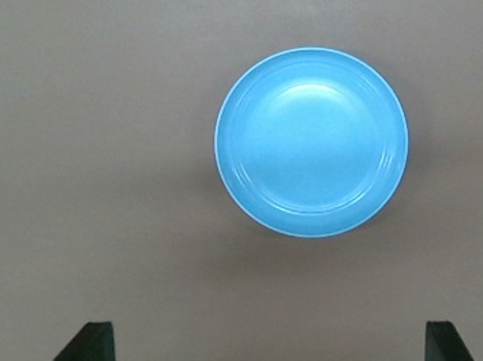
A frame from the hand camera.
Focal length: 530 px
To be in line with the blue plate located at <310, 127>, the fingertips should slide 1.6 cm to the right.
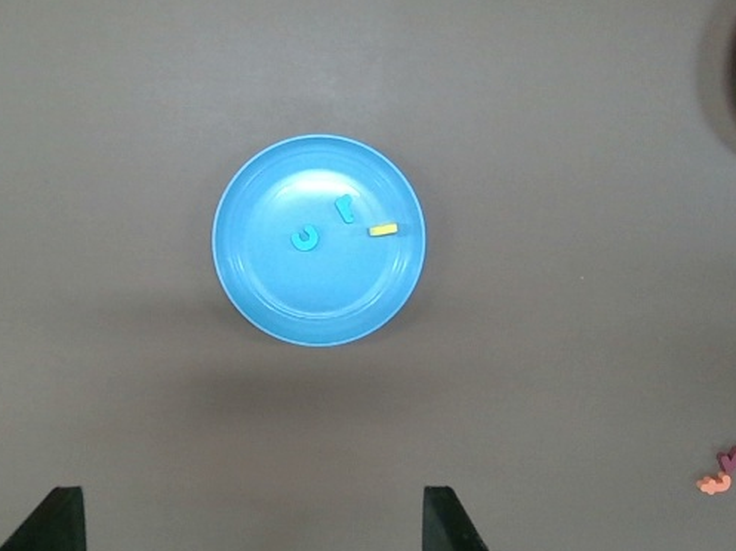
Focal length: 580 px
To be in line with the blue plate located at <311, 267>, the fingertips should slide 2.9 cm to the right.
